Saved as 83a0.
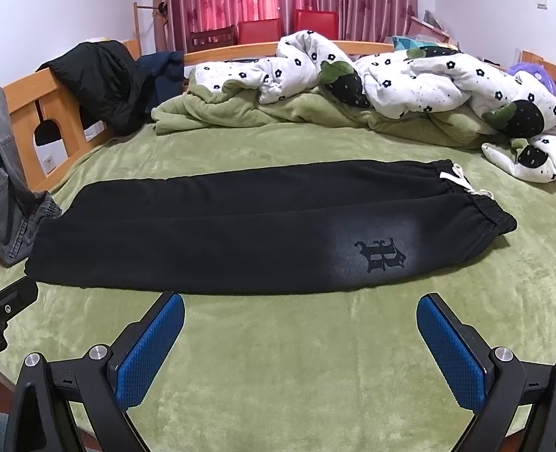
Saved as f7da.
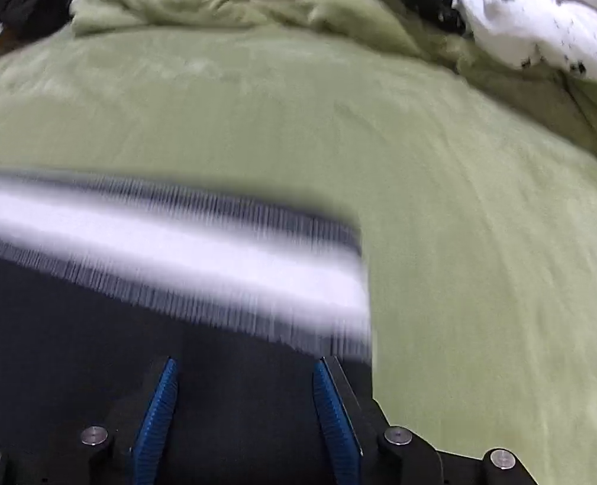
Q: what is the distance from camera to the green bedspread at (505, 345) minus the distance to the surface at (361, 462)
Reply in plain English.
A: From the viewpoint, the green bedspread at (505, 345) is farther than the surface at (361, 462) by approximately 4.9 inches.
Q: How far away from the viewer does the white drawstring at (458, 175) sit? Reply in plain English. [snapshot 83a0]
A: The camera sees the white drawstring at (458, 175) at a depth of 18.6 inches.
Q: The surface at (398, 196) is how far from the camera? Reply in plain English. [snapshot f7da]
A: The distance between the camera and the surface at (398, 196) comes out to 10.7 inches.
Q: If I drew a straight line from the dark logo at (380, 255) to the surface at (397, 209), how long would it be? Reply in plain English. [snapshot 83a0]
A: As the crow flies, the dark logo at (380, 255) to the surface at (397, 209) is 3.9 inches.
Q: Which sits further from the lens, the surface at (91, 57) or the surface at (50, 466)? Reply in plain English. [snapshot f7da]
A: As for the surface at (50, 466) and the surface at (91, 57), the farther away is the surface at (91, 57).
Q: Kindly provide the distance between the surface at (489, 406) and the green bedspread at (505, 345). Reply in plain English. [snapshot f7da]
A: The estimated distance from the green bedspread at (505, 345) to the surface at (489, 406) is 1.7 inches.
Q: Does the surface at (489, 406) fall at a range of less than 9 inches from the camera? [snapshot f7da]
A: Yes
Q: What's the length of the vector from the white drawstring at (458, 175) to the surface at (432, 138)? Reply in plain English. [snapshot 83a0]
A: The Euclidean distance from the white drawstring at (458, 175) to the surface at (432, 138) measures 11.4 inches.
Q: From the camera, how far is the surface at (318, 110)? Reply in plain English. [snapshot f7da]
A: The camera is separated from the surface at (318, 110) by 13.8 inches.
